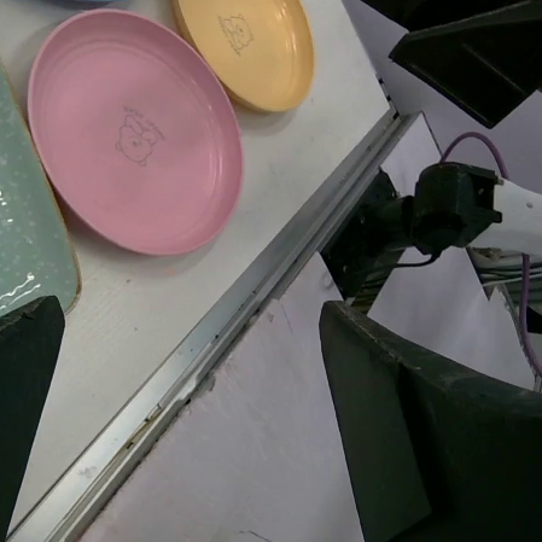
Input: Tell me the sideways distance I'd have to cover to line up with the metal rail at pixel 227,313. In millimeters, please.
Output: The off-center distance of the metal rail at pixel 227,313 from the gripper centerline is 24 millimeters right.
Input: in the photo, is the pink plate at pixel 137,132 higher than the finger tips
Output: Yes.
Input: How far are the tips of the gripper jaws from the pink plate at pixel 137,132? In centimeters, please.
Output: Straight-line range from the fingertips to the pink plate at pixel 137,132: 28.0 centimeters.
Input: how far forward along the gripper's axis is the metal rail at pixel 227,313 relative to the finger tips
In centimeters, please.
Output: The approach-axis offset between the TCP and the metal rail at pixel 227,313 is 15.5 centimeters.
